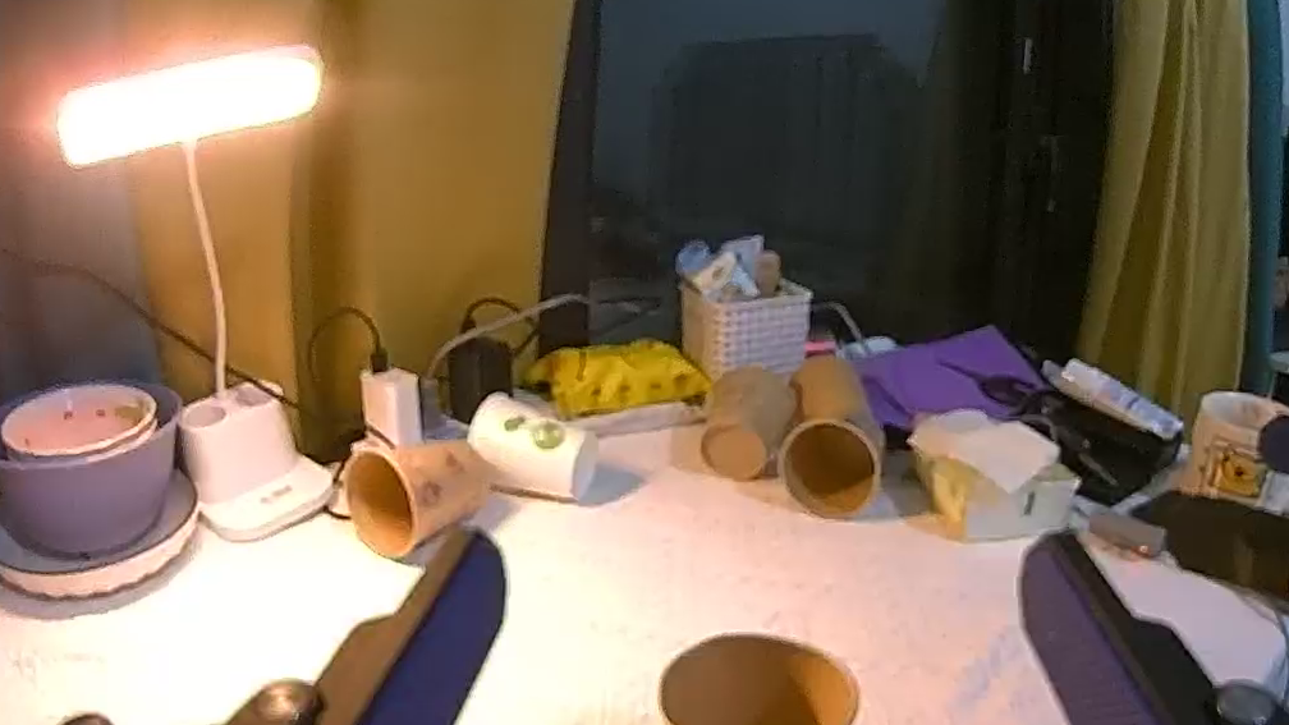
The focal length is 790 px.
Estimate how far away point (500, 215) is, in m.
0.618
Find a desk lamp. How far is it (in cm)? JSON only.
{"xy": [253, 485], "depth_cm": 47.7}
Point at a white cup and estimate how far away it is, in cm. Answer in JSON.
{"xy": [531, 450], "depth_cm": 53.7}
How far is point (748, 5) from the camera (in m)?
0.898
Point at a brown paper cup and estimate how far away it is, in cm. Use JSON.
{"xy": [758, 716], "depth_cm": 29.7}
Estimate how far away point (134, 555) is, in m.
0.353
